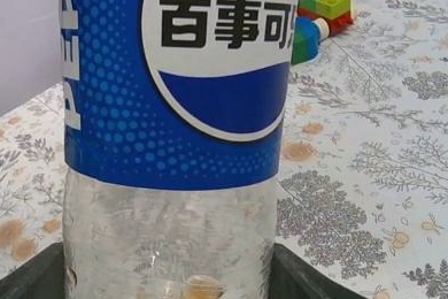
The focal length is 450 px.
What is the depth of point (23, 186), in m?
0.560
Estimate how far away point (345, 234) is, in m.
0.388
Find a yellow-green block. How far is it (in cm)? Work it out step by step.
Pixel: (334, 2)
Endpoints: (316, 4), (349, 4)
Span in the image = 349 − 316 = 33 px
Real span ≈ 4.2 cm
Distance = focal length × real span ÷ span in the image = 450 × 4.2 ÷ 33 = 57.3 cm
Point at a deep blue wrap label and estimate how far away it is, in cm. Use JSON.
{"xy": [178, 7], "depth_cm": 9.4}
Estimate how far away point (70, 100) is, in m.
0.112
